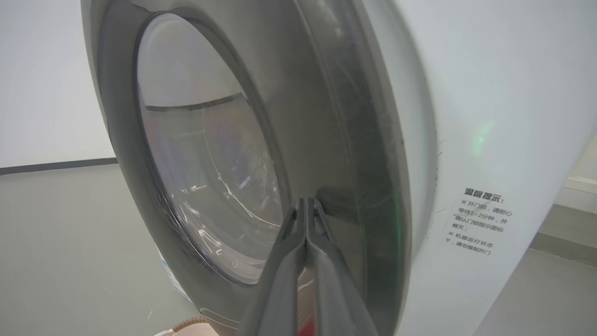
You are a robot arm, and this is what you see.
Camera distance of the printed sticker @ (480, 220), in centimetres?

about 14.4 centimetres

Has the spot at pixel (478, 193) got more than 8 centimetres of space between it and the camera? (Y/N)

Y

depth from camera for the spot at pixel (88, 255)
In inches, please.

about 29.9 inches

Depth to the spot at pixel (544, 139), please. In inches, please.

about 4.4 inches

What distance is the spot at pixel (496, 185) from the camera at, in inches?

about 5.2 inches

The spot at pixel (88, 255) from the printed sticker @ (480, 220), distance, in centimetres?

about 106.7 centimetres

